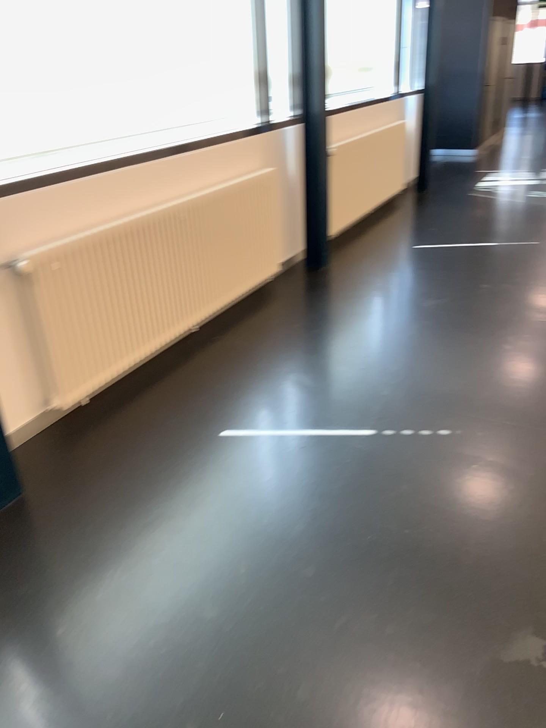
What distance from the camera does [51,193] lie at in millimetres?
2744

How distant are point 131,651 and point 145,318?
190cm

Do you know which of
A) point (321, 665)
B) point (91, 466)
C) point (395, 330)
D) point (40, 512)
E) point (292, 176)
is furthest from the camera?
point (292, 176)

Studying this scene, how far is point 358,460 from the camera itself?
2.54 meters

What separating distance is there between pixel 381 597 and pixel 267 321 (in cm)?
229

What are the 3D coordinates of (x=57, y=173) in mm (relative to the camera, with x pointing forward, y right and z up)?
(2801, -993, 844)

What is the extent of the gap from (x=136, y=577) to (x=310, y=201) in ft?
11.4

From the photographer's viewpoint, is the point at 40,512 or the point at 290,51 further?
the point at 290,51

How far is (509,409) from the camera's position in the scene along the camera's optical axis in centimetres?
285

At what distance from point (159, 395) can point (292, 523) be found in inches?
47.5

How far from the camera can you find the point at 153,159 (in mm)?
3346

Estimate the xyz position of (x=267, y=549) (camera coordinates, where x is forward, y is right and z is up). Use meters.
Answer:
(2.10, -0.02, -0.67)

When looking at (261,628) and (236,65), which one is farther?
(236,65)

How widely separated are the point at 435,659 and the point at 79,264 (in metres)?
2.16

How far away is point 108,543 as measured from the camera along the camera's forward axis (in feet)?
7.07

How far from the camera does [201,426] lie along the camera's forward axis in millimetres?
2836

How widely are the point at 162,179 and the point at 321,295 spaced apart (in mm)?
1448

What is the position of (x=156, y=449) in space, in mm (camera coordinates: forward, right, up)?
(2684, -511, -413)

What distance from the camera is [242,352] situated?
139 inches

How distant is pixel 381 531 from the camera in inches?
84.6

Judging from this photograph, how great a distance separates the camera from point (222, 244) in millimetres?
3896

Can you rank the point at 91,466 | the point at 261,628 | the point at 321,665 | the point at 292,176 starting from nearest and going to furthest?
the point at 321,665 < the point at 261,628 < the point at 91,466 < the point at 292,176

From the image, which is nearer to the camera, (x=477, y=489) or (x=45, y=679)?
(x=45, y=679)
